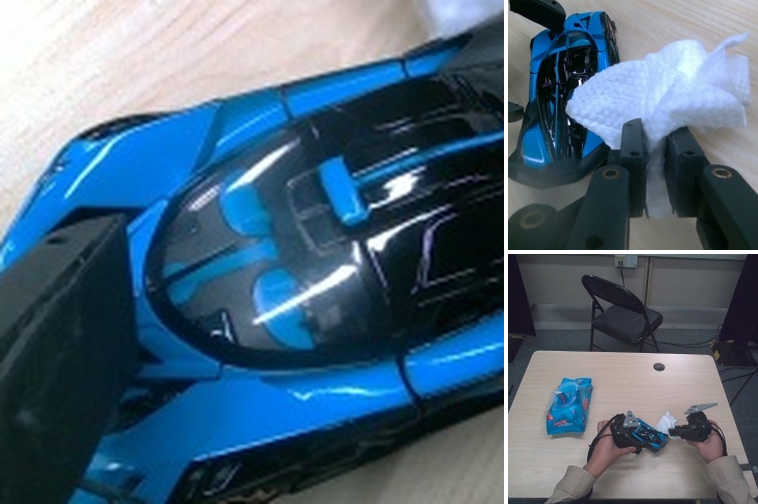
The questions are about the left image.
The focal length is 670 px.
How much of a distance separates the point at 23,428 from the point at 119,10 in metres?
0.128

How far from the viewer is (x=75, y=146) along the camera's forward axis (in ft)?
0.347

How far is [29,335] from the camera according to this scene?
0.067 m

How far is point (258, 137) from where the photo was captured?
10.3 cm

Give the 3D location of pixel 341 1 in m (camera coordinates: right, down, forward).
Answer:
(0.022, -0.063, 0.163)

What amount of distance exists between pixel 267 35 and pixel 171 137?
6.6cm

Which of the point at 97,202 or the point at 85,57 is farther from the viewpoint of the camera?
the point at 85,57

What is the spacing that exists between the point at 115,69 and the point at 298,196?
0.082 metres

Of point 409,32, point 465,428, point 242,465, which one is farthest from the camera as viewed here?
point 409,32

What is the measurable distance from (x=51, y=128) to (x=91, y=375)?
8.7cm

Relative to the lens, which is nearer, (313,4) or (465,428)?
(465,428)

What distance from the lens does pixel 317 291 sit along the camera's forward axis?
0.291 feet

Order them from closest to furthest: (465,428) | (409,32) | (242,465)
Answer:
1. (242,465)
2. (465,428)
3. (409,32)

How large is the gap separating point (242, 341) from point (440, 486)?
0.153ft

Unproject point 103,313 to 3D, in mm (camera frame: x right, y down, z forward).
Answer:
(-17, 7, 83)

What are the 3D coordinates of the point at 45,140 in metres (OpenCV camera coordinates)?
(-0.044, -0.024, 0.150)

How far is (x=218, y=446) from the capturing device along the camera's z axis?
8.5 cm

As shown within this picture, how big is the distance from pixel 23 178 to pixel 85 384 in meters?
0.081

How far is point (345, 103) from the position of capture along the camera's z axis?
9.9cm

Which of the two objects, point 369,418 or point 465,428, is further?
point 465,428

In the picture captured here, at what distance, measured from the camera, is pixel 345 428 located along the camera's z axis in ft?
0.280

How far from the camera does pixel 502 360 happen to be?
0.086 m

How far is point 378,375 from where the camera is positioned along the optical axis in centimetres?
8.6
